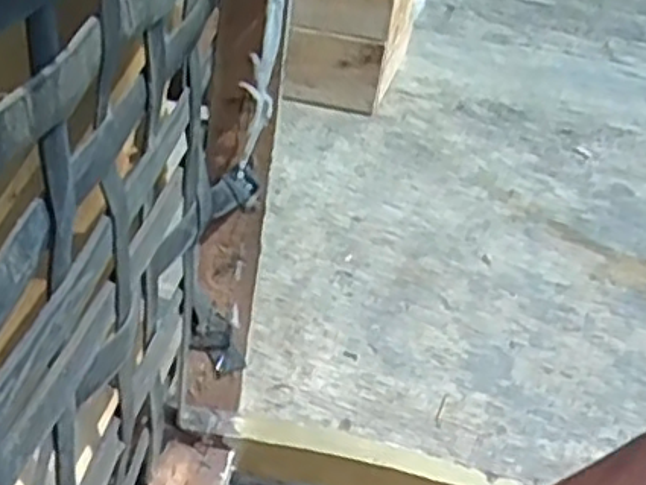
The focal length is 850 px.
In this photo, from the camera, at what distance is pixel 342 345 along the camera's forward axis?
1019 mm

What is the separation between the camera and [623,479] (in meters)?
0.345

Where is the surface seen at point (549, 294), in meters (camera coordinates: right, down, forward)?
(0.309, 0.072, 1.167)

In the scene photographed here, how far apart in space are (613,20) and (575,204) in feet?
3.961

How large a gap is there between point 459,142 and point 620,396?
27.61 inches

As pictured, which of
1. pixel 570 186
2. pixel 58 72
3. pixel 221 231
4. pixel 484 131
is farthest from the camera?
pixel 484 131

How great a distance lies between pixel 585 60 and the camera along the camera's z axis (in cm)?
217.1

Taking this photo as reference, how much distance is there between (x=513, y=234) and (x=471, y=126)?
1.394 feet

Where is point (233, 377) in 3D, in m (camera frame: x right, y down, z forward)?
(-0.086, 0.130, 0.804)

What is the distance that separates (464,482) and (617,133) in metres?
1.114

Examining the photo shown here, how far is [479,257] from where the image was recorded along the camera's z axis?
1.231 meters

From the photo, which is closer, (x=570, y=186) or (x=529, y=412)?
(x=529, y=412)

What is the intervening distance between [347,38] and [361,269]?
594mm

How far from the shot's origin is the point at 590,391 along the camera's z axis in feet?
3.287

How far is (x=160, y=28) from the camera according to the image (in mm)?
546

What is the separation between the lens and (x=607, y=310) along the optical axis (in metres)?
1.147

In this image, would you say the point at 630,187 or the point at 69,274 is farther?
the point at 630,187

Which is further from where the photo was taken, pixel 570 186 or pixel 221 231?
pixel 570 186

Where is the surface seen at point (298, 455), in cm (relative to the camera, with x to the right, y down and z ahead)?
(-2.2, 19.5, 76.4)

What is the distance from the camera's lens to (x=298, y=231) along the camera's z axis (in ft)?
4.060

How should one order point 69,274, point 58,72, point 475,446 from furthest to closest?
1. point 475,446
2. point 69,274
3. point 58,72

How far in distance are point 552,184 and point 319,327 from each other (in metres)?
0.631

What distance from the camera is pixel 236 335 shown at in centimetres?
80.9
